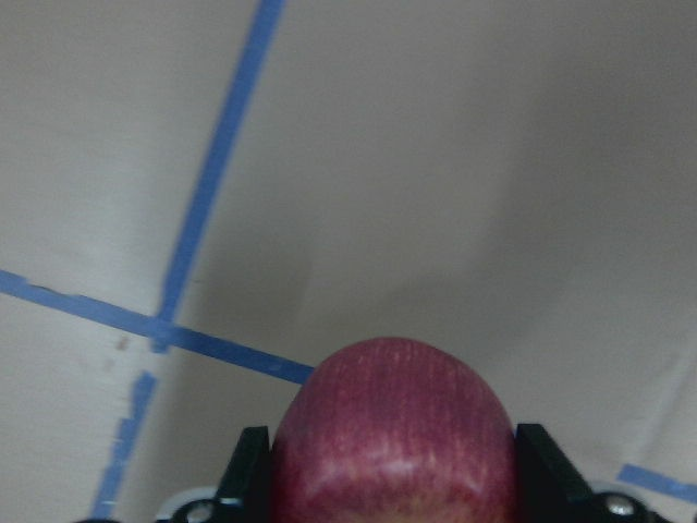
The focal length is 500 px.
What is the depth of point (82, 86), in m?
0.21
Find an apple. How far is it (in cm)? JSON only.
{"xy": [393, 435], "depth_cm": 13.3}
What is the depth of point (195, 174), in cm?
21.9
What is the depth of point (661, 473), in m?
0.26
